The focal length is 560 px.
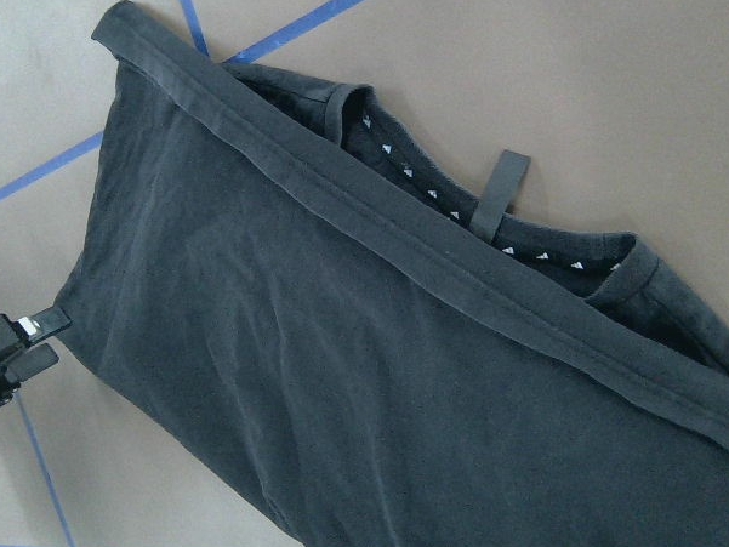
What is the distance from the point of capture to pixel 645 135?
287 mm

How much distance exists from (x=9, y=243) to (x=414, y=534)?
1.555 ft

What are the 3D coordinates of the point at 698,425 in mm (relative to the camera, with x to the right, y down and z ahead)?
(175, 79, 296)

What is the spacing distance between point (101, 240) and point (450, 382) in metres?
0.327

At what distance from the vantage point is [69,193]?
498mm

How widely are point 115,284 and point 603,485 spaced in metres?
0.410

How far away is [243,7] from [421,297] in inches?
9.03

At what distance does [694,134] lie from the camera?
278mm

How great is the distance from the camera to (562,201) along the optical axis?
0.314 m

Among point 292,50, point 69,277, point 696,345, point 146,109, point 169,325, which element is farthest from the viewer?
point 69,277

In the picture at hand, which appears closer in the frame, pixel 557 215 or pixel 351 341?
pixel 557 215

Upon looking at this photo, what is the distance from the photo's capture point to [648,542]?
33.0cm

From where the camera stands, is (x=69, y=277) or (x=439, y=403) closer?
(x=439, y=403)

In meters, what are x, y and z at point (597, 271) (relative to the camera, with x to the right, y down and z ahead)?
(0.129, -0.001, 0.313)

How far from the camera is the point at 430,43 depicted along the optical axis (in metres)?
0.325

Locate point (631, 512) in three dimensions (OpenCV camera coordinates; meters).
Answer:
(0.156, 0.140, 0.330)

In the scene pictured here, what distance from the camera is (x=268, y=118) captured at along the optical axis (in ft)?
1.191

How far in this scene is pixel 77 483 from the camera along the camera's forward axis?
23.55 inches

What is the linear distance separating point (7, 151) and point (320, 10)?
360mm

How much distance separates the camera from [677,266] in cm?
29.5

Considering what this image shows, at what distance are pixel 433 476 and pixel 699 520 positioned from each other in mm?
155

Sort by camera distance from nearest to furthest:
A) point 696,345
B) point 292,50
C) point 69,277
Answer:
point 696,345, point 292,50, point 69,277

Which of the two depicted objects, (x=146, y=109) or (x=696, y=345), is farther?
(x=146, y=109)
